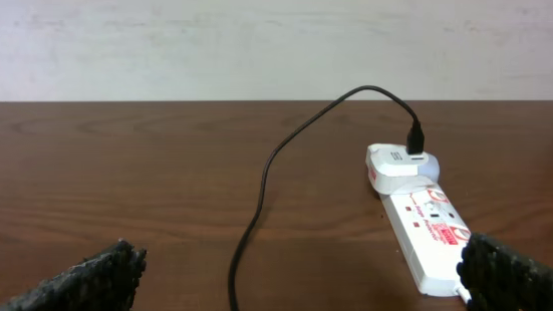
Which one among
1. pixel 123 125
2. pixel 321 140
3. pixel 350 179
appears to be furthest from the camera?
pixel 123 125

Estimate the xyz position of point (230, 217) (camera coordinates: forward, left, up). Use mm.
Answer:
(353, 49, -66)

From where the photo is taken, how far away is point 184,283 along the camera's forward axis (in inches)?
11.20

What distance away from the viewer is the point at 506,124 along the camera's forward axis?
525 millimetres

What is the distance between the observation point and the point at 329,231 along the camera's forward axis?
332 mm

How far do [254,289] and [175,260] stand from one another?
0.082m

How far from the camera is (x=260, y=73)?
23.30 inches

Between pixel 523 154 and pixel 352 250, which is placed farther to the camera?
pixel 523 154

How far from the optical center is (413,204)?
1.056ft

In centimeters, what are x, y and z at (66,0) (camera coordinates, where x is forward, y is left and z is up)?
(53.5, 34.0, 25.2)

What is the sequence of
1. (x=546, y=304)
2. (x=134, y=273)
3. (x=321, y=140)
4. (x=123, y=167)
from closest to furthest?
(x=546, y=304), (x=134, y=273), (x=123, y=167), (x=321, y=140)

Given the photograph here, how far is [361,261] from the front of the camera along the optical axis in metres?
0.297

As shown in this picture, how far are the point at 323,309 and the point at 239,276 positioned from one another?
78 millimetres

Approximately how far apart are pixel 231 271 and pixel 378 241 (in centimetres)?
14.4

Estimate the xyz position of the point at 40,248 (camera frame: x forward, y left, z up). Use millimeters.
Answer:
(323, 227, -89)

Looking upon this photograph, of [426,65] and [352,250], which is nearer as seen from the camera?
[352,250]

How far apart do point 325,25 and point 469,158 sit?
0.311 meters

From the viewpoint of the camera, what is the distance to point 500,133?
1.635ft

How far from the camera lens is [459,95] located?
1.997ft

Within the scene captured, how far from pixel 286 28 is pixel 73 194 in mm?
399

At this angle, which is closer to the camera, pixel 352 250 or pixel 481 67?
pixel 352 250

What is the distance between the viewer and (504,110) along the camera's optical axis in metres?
0.570

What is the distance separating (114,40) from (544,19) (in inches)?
29.22
